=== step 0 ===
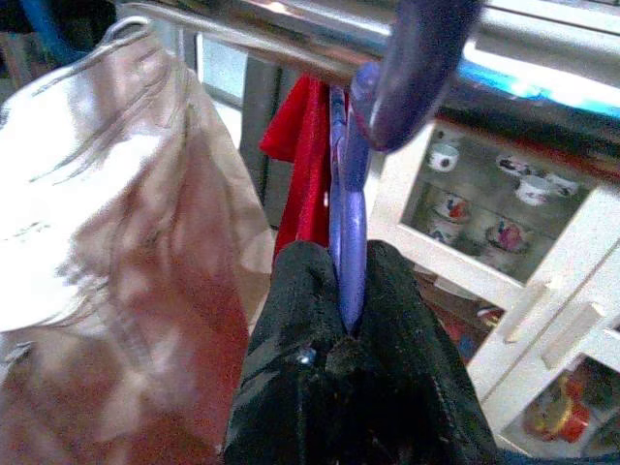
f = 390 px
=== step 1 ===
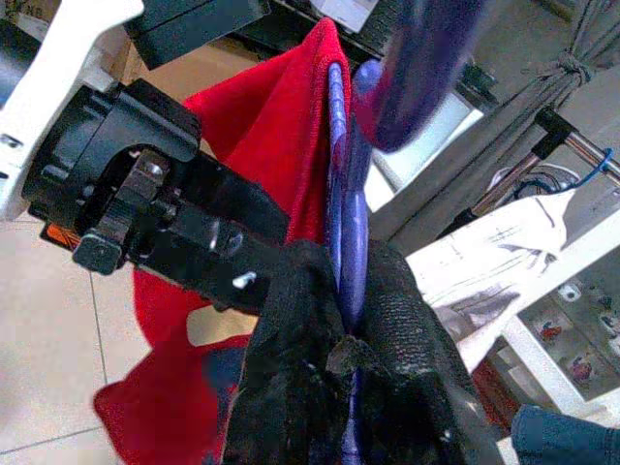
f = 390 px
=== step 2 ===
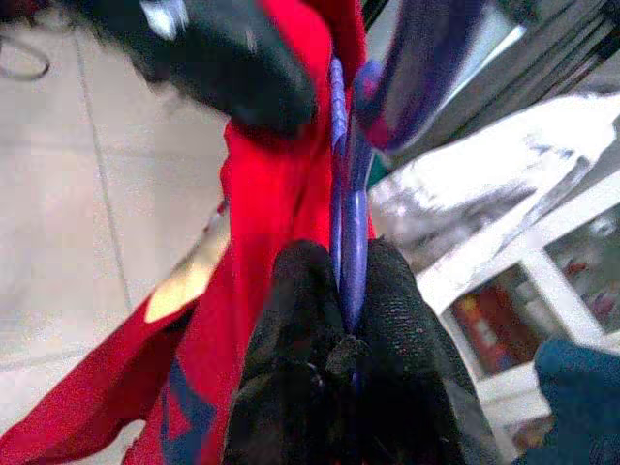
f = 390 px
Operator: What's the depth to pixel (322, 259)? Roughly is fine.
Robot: 78 millimetres
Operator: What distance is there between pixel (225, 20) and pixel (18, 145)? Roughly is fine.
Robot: 1024 millimetres
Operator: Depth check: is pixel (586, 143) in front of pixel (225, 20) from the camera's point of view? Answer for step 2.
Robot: no
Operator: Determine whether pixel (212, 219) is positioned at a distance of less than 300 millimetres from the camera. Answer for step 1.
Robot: yes
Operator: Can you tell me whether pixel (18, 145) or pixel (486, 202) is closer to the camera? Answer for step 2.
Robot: pixel (486, 202)
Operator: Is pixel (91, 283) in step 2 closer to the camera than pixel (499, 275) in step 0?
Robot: no
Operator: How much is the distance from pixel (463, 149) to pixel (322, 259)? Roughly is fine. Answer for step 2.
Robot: 401 millimetres
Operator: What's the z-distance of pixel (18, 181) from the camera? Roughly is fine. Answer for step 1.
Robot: 112 millimetres
